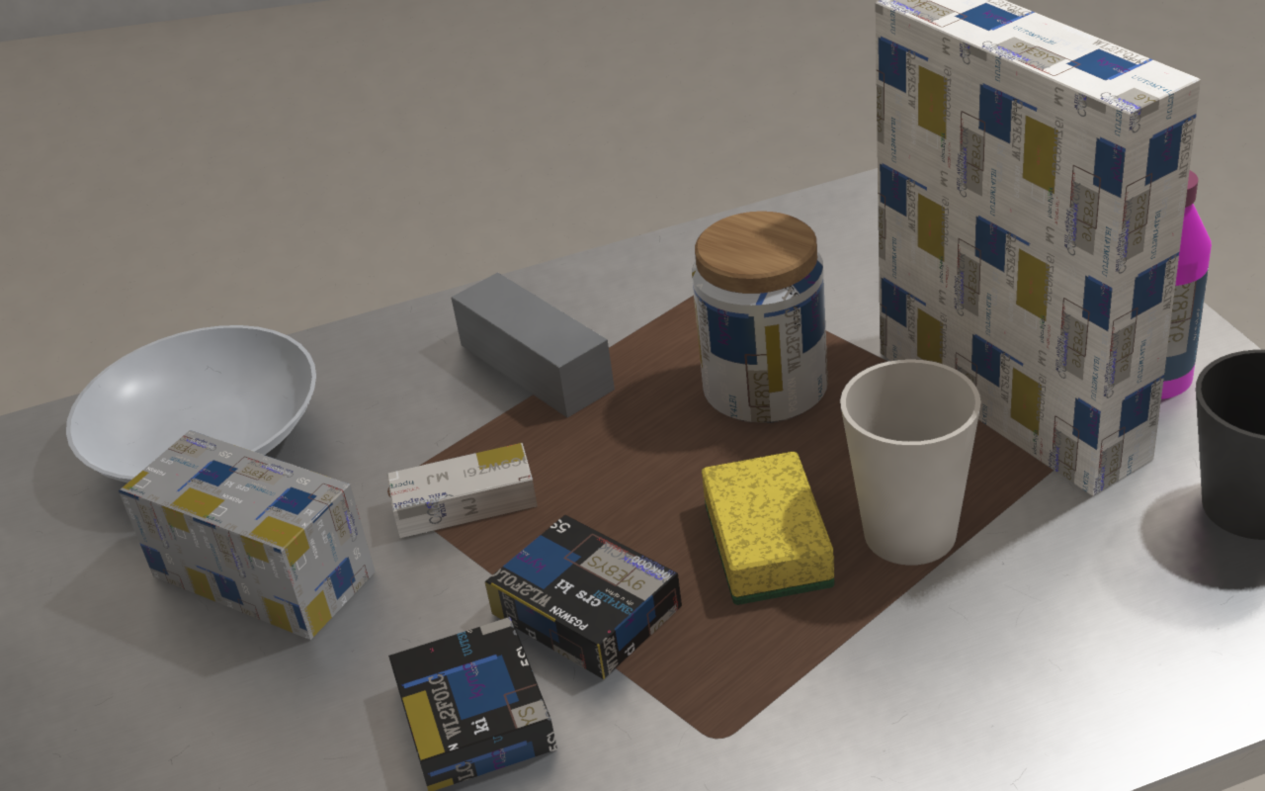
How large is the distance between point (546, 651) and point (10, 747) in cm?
31.3

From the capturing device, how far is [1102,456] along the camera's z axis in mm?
965

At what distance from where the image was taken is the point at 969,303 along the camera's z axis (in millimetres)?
1004

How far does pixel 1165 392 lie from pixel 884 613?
0.27 meters

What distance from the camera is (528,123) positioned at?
3090 millimetres

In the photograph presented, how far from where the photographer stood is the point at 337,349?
3.926ft

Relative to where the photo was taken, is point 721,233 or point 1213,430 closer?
point 1213,430

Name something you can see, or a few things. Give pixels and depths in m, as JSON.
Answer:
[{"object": "box", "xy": [462, 489], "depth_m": 1.013}]

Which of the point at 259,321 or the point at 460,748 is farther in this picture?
the point at 259,321

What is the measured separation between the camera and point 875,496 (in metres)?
0.92

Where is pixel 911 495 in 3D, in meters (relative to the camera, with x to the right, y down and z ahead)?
(0.160, 0.058, 0.908)

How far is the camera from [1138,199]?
860 mm

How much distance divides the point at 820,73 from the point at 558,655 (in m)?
2.37

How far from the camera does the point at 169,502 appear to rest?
954mm

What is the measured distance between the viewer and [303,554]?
3.046 ft

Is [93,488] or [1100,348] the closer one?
[1100,348]

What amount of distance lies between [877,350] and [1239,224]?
1.66 metres

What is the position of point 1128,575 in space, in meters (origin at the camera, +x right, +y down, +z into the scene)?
(0.290, 0.106, 0.925)
